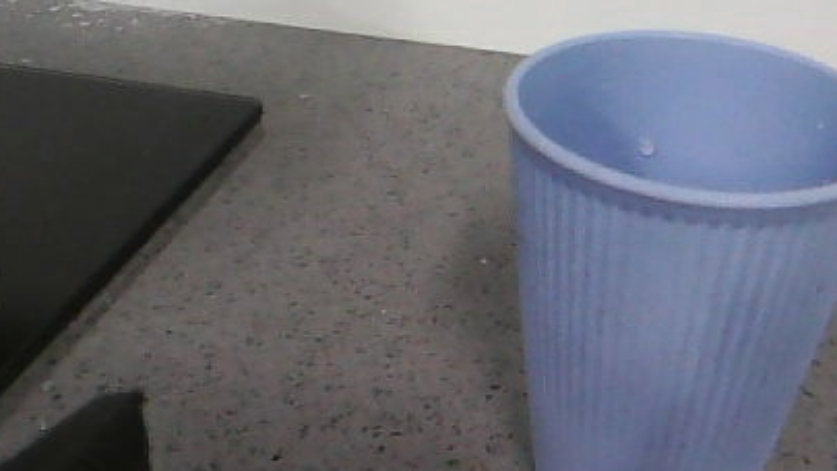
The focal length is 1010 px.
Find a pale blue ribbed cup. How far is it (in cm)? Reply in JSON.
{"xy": [701, 174], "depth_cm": 25.7}
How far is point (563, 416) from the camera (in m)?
0.233
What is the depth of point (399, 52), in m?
0.498
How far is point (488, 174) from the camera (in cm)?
40.3
